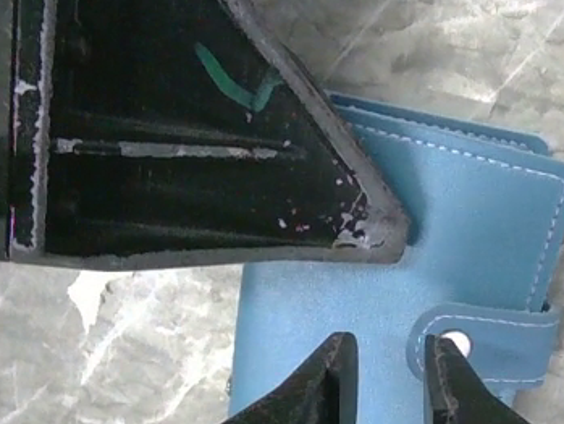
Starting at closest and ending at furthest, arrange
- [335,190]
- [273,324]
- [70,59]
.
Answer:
1. [70,59]
2. [335,190]
3. [273,324]

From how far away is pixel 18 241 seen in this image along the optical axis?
133 millimetres

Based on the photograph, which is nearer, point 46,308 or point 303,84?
point 303,84

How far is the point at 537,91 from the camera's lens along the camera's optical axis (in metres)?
0.168

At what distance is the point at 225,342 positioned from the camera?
0.219 meters

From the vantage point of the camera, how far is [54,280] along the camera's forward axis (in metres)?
0.234

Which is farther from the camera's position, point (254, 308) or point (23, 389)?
point (23, 389)

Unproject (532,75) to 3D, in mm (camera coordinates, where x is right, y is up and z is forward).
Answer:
(62, 34, 167)

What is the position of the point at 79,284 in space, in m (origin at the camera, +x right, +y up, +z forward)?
(-0.061, -0.023, 0.231)

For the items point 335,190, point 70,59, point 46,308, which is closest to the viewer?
point 70,59

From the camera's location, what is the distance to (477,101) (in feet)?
0.570

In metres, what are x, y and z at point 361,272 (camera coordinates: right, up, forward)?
(0.020, -0.015, 0.178)

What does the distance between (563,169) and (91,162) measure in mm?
100

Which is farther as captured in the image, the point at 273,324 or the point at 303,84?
the point at 273,324

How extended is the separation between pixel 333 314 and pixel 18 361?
12.1 cm

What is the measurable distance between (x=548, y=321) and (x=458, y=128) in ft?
0.176

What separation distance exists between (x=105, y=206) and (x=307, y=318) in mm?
64

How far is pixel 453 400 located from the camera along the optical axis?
10.3 centimetres

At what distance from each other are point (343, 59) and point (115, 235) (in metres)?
0.075

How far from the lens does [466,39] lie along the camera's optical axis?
17.1 cm

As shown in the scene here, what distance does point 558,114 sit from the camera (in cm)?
16.7

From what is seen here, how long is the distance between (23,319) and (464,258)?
0.149m

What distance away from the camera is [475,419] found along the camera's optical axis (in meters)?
0.094
